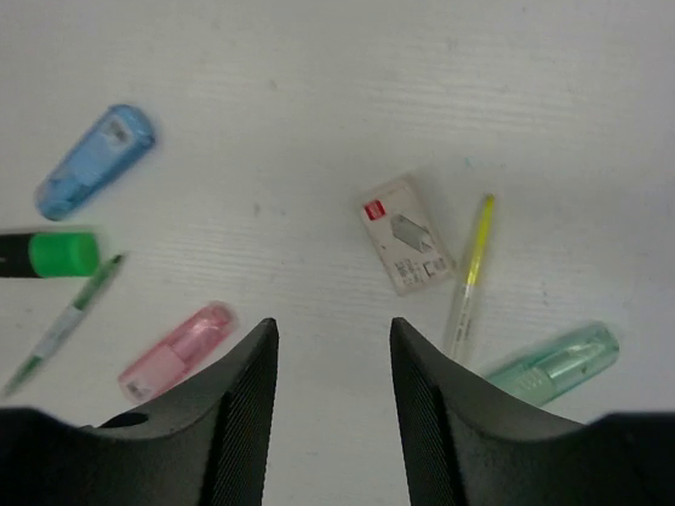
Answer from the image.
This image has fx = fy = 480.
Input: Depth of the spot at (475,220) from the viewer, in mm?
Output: approximately 238 mm
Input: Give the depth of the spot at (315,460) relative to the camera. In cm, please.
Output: approximately 28.7 cm
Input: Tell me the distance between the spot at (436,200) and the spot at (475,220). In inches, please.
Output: approximately 0.9 in
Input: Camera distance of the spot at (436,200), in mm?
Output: approximately 239 mm
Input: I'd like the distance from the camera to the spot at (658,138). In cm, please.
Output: approximately 21.5 cm
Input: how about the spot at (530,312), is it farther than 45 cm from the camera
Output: nope
